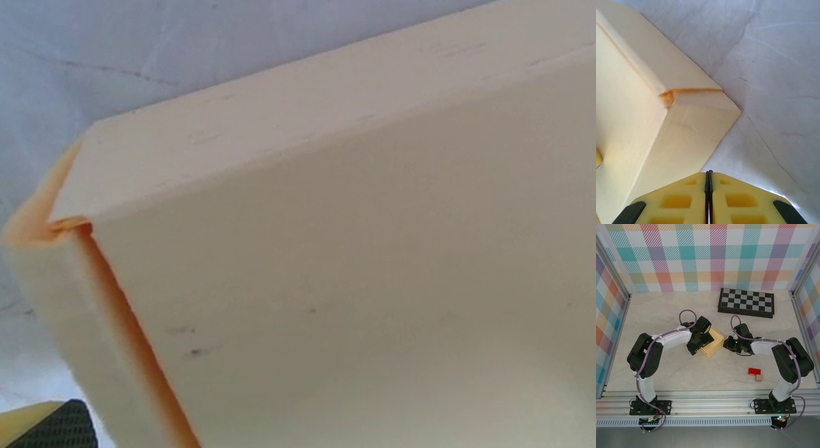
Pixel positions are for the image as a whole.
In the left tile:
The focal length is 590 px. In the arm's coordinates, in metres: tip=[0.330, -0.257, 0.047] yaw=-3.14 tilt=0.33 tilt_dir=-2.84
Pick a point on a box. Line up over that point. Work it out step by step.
Box: at (486, 297)
Going straight down, the gripper lands at: (363, 431)
Gap right in the image ≈ 0.012 m
Gap up in the image ≈ 0.029 m
Image right, in the arm's axes = (cos(yaw), sin(yaw)) = (cos(-3.14), sin(-3.14)) = (-1.000, -0.002)
Image up, in the arm's axes = (-sin(yaw), cos(yaw)) = (0.002, -1.000)
Move = gap right × image right + gap up × image up = 0.012 × (-1.000, -0.002) + 0.029 × (0.002, -1.000) = (-0.012, -0.029) m
Target = tip + move = (0.330, -0.257) + (-0.012, -0.029) = (0.318, -0.286) m
Distance to move = √((-0.012)² + (-0.029)²) = 0.031 m
Already lined up (within 0.02 m)? 0.031 ≥ 0.02, so no
